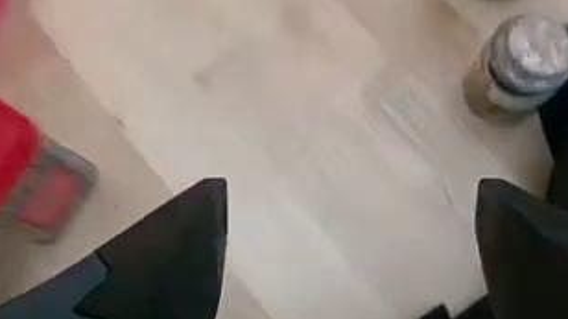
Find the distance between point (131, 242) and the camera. About 7.9 cm
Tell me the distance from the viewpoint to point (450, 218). About 30.7 cm
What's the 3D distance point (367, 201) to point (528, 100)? About 9.4 cm
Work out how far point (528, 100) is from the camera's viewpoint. About 28.5 cm
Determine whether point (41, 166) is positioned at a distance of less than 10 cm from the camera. Nope
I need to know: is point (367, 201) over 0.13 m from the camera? Yep
